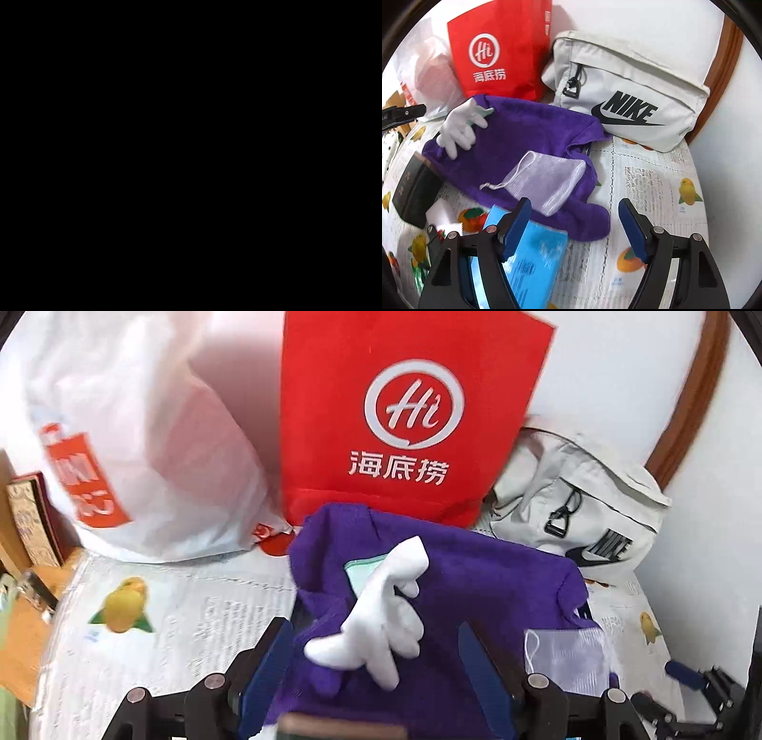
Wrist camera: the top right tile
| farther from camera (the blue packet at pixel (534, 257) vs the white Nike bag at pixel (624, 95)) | the white Nike bag |
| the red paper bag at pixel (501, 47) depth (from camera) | 196 mm |
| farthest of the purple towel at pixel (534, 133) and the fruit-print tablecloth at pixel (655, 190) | the purple towel |
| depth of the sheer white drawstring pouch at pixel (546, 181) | 193 mm |
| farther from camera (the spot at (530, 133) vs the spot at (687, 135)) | the spot at (687, 135) |
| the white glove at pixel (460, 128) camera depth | 215 mm |
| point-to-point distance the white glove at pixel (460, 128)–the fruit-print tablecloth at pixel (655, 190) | 385 mm |
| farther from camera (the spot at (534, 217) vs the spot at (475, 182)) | the spot at (475, 182) |
